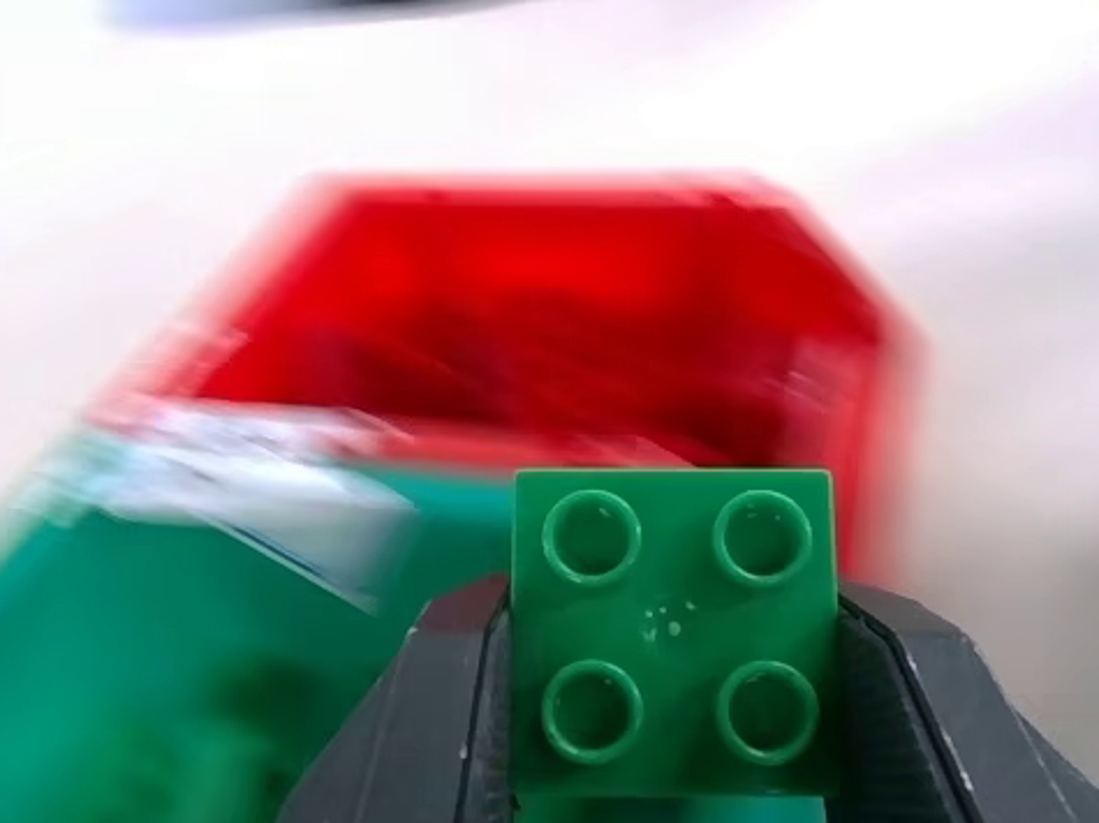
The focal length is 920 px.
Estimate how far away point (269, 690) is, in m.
0.200
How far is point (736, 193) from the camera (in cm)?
24.4
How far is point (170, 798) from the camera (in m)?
0.185
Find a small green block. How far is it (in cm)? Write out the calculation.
Location: (674, 590)
Edge pixels: (675, 470), (675, 794)
Size in the image = 794 − 470 = 324 px
Real size ≈ 3.0 cm
Depth = focal length × real size ÷ size in the image = 920 × 3.0 ÷ 324 = 8.5 cm
